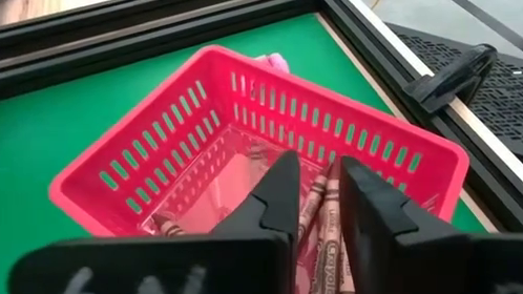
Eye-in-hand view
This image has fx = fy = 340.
How far back from the lens is the red basket located at (265,147)?
(a) 12.2 cm
(b) 22.0 cm
b

To center the gripper on the red basket located at (265,147), go left or right?
(a) left
(b) right
a

